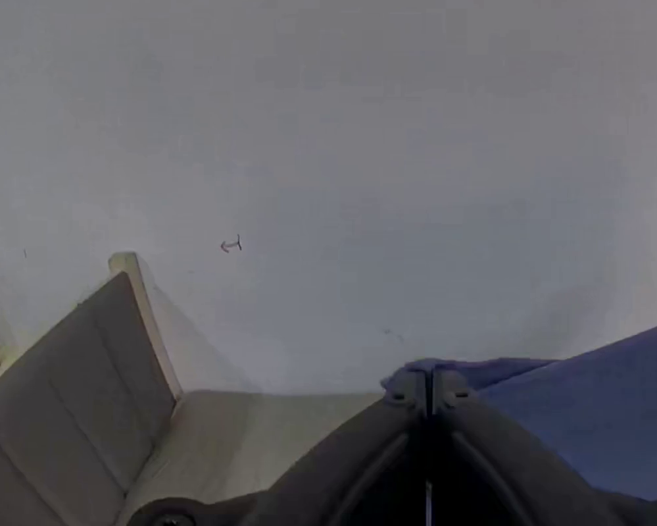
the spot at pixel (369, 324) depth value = 841 mm
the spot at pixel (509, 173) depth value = 659 mm
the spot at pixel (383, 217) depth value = 735 mm
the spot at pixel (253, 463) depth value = 737 mm
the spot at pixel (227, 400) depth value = 932 mm
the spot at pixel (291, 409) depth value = 879 mm
